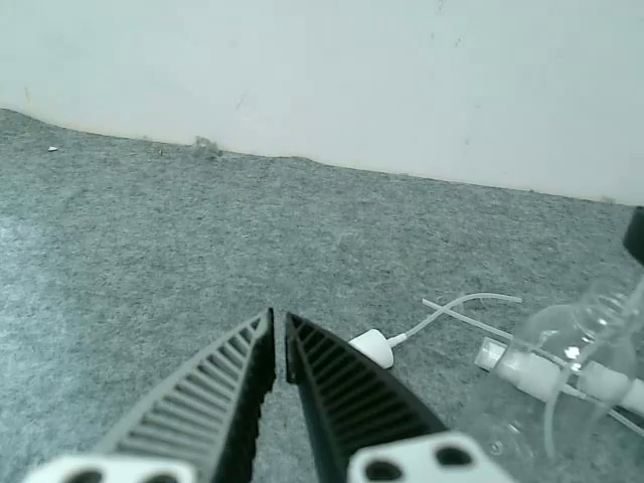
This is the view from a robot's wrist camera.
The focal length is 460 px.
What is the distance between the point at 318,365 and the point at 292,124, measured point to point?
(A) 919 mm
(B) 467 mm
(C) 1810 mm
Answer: B
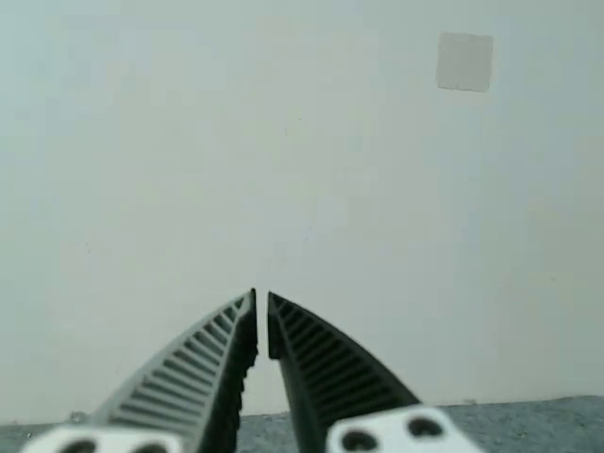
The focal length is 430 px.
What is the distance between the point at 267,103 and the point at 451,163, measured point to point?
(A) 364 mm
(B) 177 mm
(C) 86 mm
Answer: B
